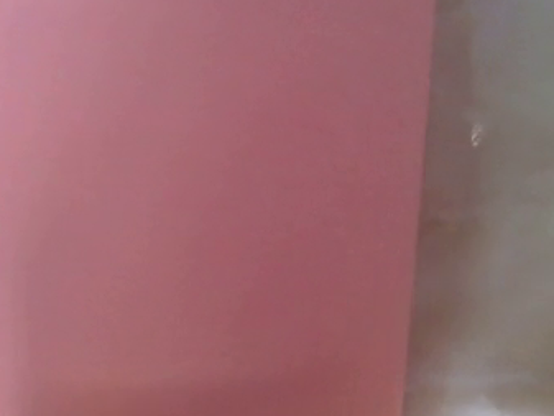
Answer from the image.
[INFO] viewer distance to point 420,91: 99 millimeters.
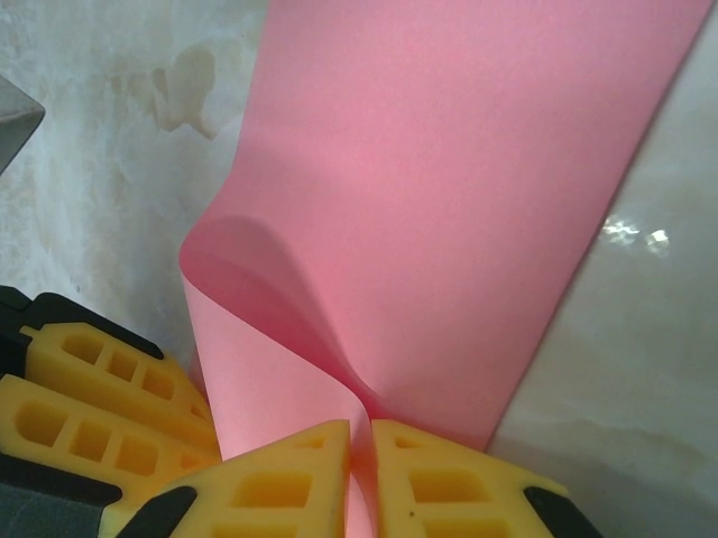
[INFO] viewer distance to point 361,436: 96 millimeters.
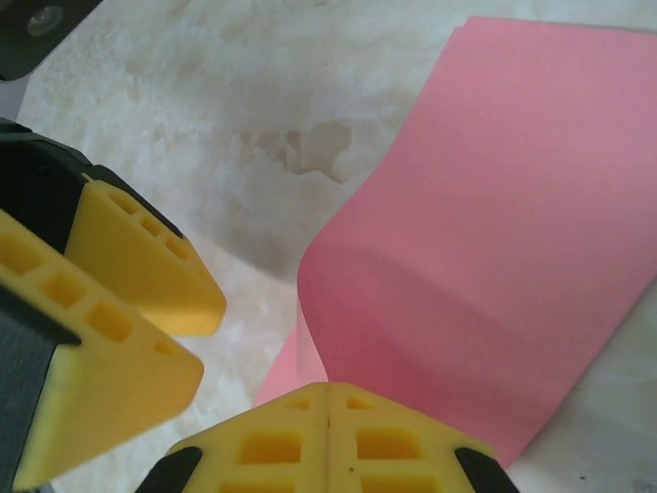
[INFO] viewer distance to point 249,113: 216 millimeters.
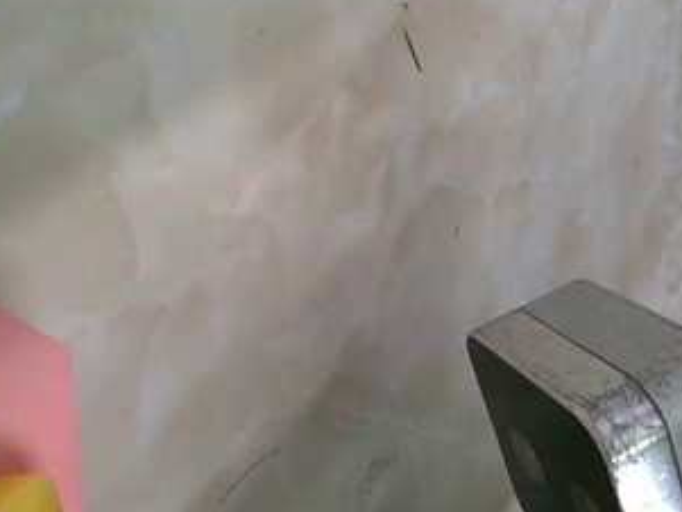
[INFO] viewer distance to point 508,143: 195 millimeters.
